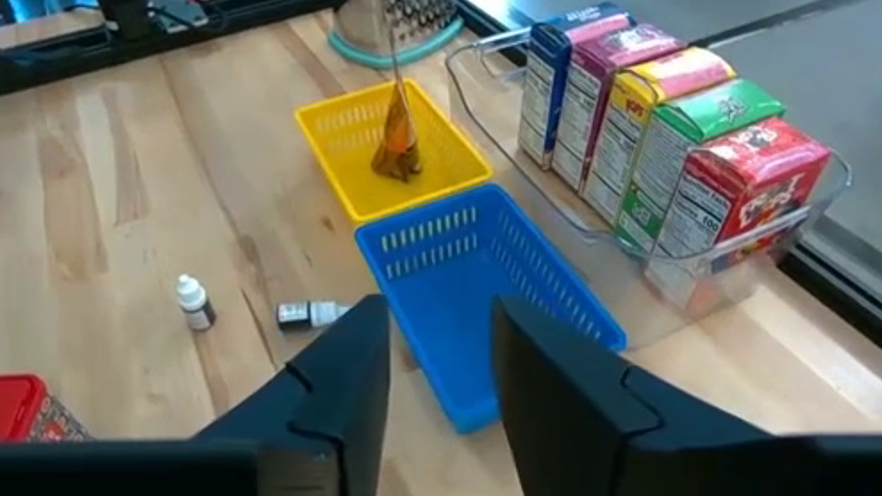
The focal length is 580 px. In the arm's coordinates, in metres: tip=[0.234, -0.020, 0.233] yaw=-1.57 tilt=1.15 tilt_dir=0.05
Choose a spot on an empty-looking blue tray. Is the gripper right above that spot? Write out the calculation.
Empty-looking blue tray: at (481, 281)
Where the gripper would land: below the picture
Offset right in the picture ≈ 0.028 m
Offset up in the picture ≈ 0.212 m
Picture right, in the arm's axes = (cos(yaw), sin(yaw)) = (cos(-1.57), sin(-1.57)) = (0.001, -1.000)
Picture up, in the arm's axes = (-sin(yaw), cos(yaw)) = (1.000, 0.001)
Move = offset right · picture right + offset up · picture up = 0.028 · (0.001, -1.000) + 0.212 · (1.000, 0.001) = (0.212, -0.028) m
New position = tip + move = (0.234, -0.020) + (0.212, -0.028) = (0.446, -0.048) m
Length of the move = √(0.212² + (-0.028)²) = 0.214 m
Lined up (within 0.02 m)? 0.214 ≥ 0.02, so no
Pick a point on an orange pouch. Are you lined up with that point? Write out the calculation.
Orange pouch: at (399, 134)
Where the gripper would land: below the picture
Offset right in the picture ≈ -0.029 m
Offset up in the picture ≈ 0.331 m
Picture right, in the arm's axes = (cos(yaw), sin(yaw)) = (cos(-1.57), sin(-1.57)) = (0.001, -1.000)
Picture up, in the arm's axes = (-sin(yaw), cos(yaw)) = (1.000, 0.001)
Move = offset right · picture right + offset up · picture up = -0.029 · (0.001, -1.000) + 0.331 · (1.000, 0.001) = (0.331, 0.029) m
New position = tip + move = (0.234, -0.020) + (0.331, 0.029) = (0.565, 0.009) m
Length of the move = √(0.331² + 0.029²) = 0.332 m
Lined up (within 0.02 m)? 0.332 ≥ 0.02, so no
